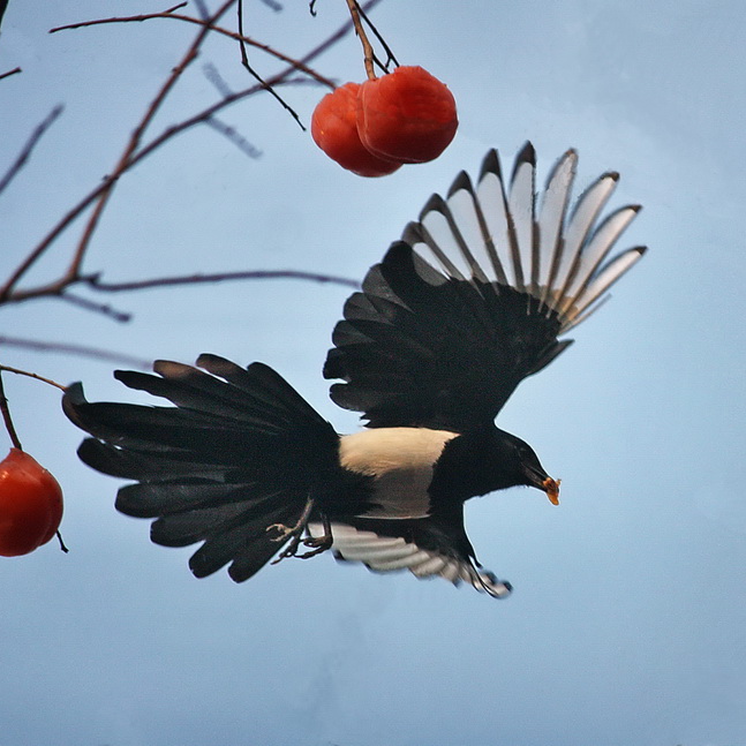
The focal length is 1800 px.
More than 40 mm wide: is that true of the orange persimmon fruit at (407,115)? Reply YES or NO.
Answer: YES.
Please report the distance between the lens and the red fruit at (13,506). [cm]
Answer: 114.2 cm.
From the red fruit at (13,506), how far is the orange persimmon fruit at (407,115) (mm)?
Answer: 351 mm.
